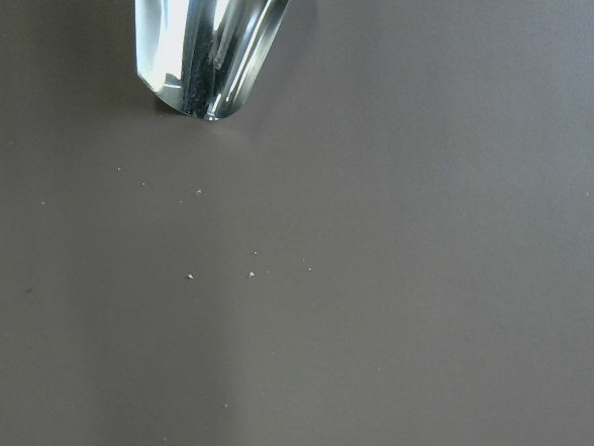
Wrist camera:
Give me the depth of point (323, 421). 30.5 cm
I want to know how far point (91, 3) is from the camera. 30.2 cm
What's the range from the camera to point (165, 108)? 30.3 cm
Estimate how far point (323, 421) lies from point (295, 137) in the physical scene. 18.6 cm
